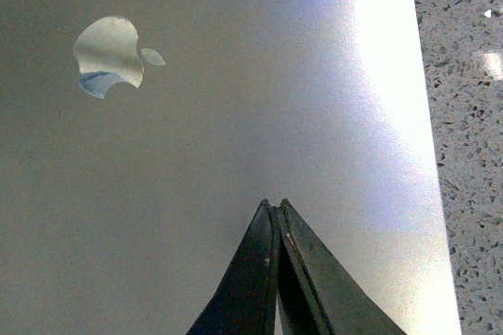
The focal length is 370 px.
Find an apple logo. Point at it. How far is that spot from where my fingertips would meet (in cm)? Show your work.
Where the fingertips would meet: at (269, 213), depth ≈ 10.2 cm
Apple logo: at (104, 50), depth ≈ 15.2 cm
Ahead = object depth − fingertip depth = 15.2 − 10.2 = 5.0 cm
Right of the fingertips ≈ -6.3 cm
Down from the fingertips ≈ -5.6 cm
Distance = √(ahead² + right² + down²) = √(5.0² + (-6.3)² + (-5.6)²) = 9.8 cm
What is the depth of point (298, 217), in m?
0.089
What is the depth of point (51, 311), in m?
0.172
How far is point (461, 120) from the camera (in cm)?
11.7
